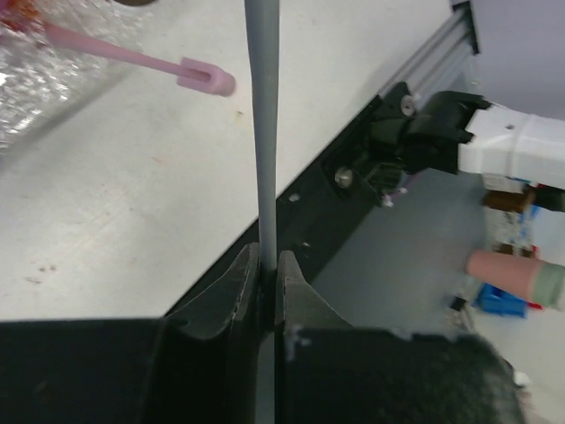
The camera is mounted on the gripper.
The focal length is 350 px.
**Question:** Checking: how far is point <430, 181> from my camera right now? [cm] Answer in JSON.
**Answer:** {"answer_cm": 62.3}

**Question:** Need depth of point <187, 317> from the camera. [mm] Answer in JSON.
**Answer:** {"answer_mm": 75}

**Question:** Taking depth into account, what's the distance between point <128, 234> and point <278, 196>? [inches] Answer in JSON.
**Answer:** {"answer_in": 7.0}

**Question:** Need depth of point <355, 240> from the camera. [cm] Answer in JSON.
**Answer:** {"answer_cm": 53.2}

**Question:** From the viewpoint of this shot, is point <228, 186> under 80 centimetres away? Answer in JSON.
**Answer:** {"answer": true}

